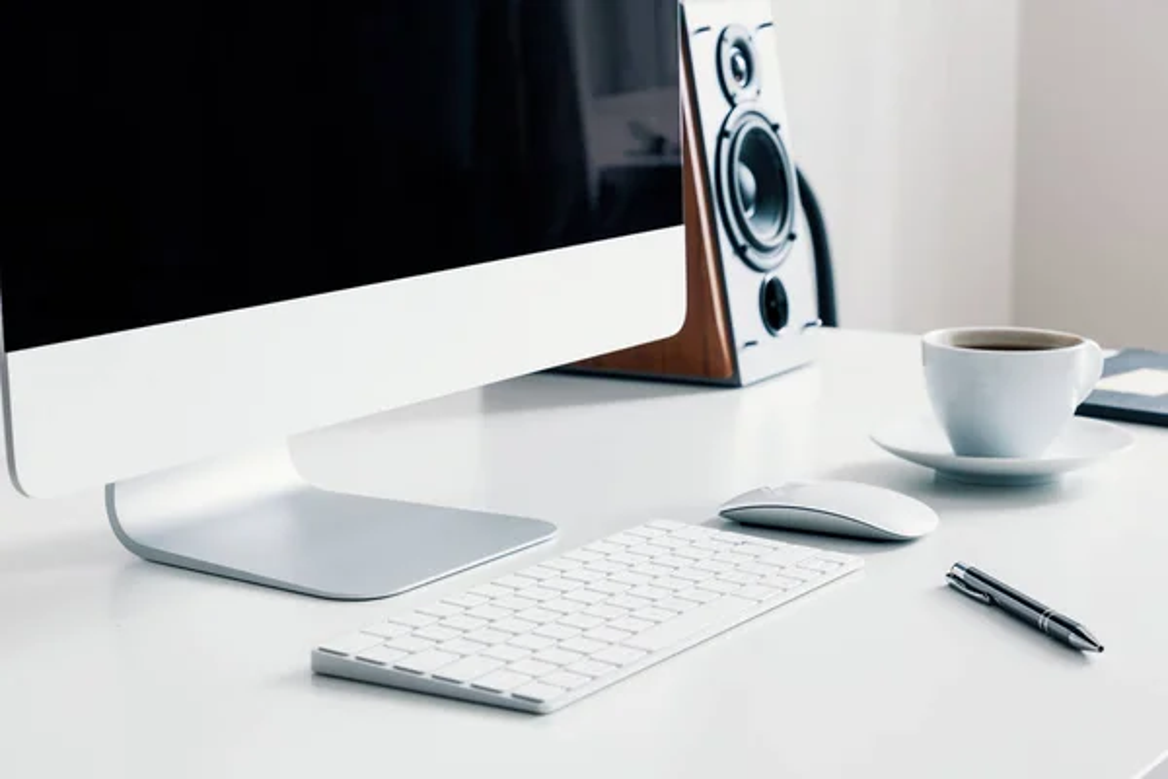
distance from camera to the black pen seen at (1021,606): 118cm
the white keyboard seen at (581,618) → the white saucer seen at (1003,470) length: 34cm
the white computer mouse seen at (834,511) camera distance: 131cm
